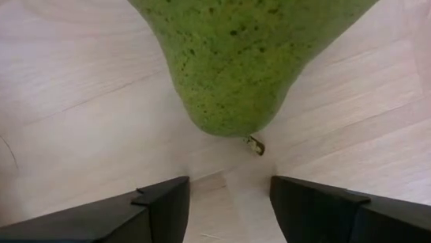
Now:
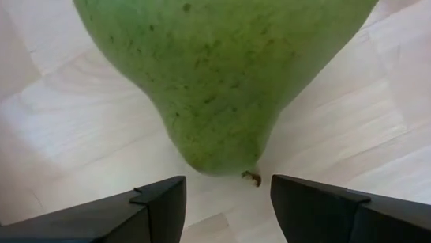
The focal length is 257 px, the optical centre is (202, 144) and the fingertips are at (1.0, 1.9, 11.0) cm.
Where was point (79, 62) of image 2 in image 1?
out of view
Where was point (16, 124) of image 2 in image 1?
out of view
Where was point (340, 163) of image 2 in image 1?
[349, 126]
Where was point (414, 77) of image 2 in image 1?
out of view
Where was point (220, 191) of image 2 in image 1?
[222, 150]
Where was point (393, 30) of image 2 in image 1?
out of view
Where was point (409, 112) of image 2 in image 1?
[428, 77]
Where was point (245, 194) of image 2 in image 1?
[248, 157]
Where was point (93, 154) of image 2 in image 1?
[79, 96]
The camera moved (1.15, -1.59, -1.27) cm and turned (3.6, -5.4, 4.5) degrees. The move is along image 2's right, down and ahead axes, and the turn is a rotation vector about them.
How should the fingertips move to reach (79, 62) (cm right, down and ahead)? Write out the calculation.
Same point in image 1: out of view, so can't triangulate
Estimated depth ≈ 13.1 cm
Right of the camera = (x − centre x) × depth / focal length = (79 − 202) × 13.1 / 257 = -6.3 cm
Down from the camera = (y − centre y) × depth / focal length = (62 − 144) × 13.1 / 257 = -4.2 cm
Offset = (right, down, depth) − fingertips = (-6.3, -4.2, 13.1) − (1.0, 1.9, 11.0) = (-7.3, -6.1, 2.1) cm
If I closed now, would that point be between the fingertips? no
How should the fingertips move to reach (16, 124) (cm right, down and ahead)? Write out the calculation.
Same point in image 1: out of view, so can't triangulate
Estimated depth ≈ 14.2 cm
Right of the camera ≈ -10.5 cm
Down from the camera ≈ -1.1 cm
Offset = (right, down, depth) − fingertips = (-10.5, -1.1, 14.2) − (1.0, 1.9, 11.0) = (-11.5, -3.0, 3.2) cm
If I closed now, would that point be between the fingertips? no
